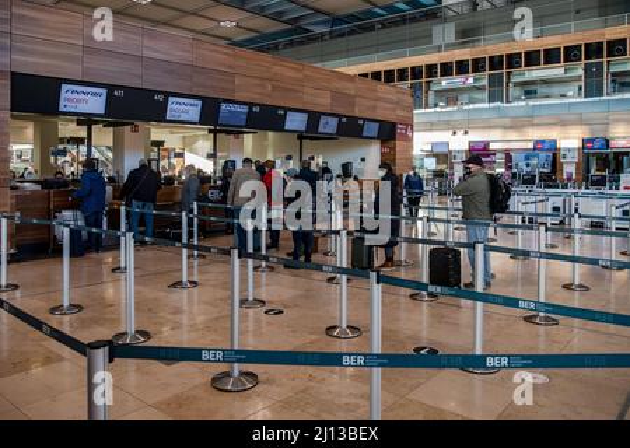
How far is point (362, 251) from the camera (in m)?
6.566
